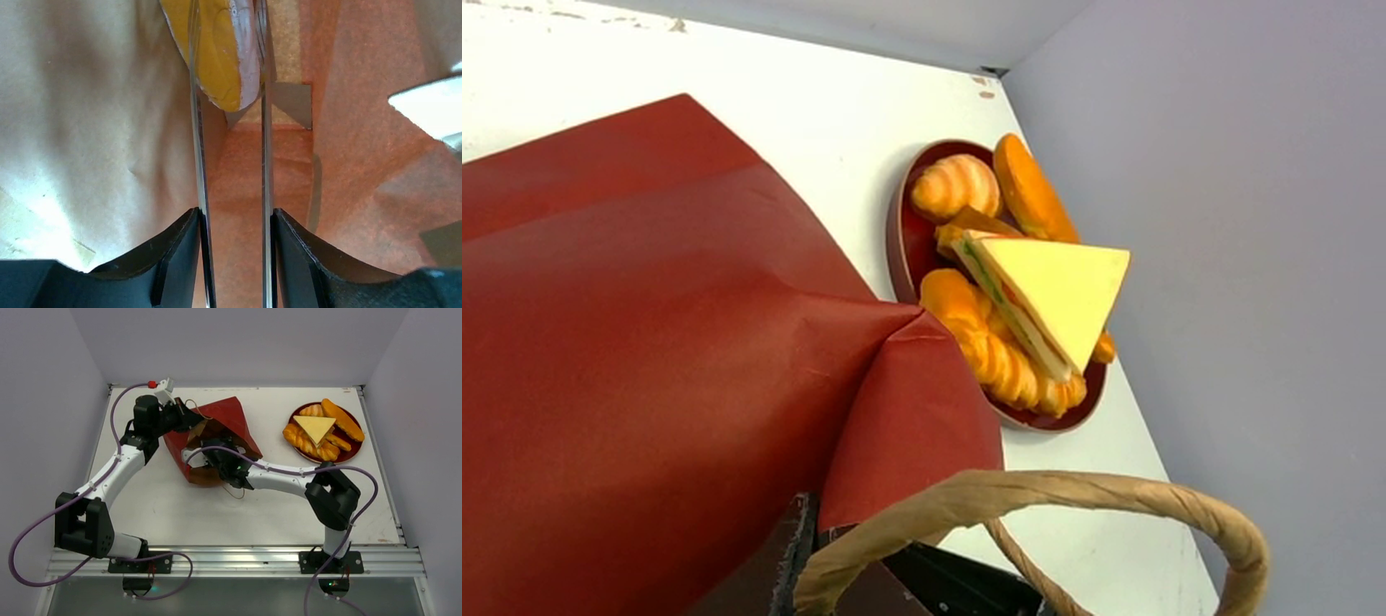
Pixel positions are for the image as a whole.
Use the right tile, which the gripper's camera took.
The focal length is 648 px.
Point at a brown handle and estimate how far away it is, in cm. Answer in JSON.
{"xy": [1056, 491], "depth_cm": 8.6}
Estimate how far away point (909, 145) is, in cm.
62.5
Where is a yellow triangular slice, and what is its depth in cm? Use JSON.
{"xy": [1056, 288], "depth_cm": 50.6}
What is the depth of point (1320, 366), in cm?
66.9
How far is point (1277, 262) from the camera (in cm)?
67.6
